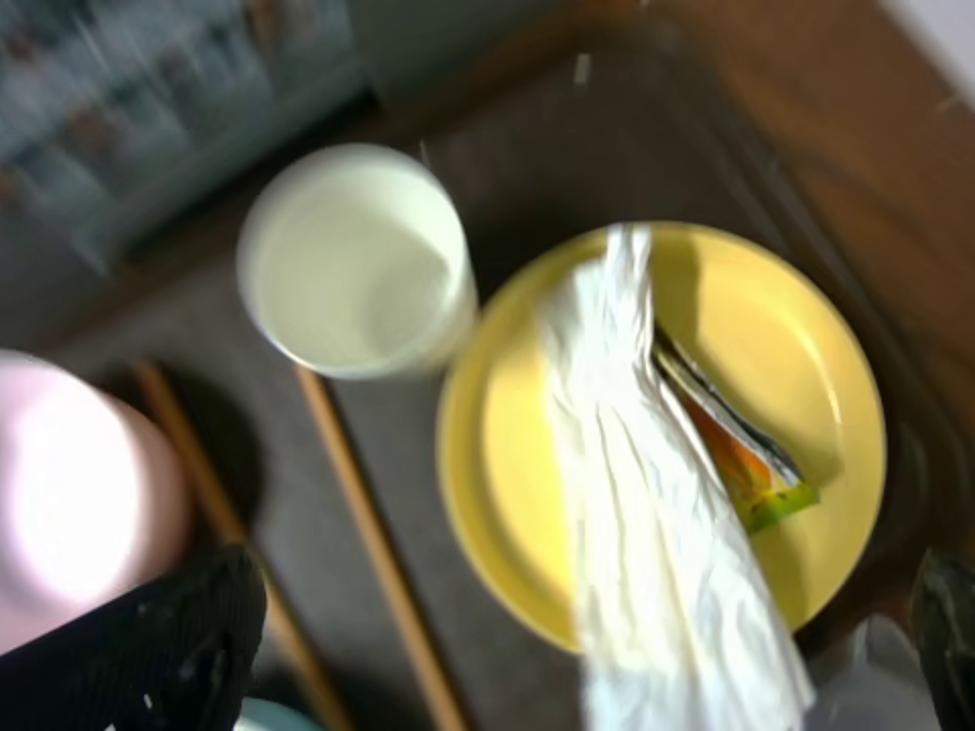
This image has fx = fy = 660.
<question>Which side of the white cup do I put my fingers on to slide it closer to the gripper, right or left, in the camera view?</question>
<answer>Left</answer>
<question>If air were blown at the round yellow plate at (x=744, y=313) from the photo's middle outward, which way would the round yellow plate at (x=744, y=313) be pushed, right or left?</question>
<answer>Right</answer>
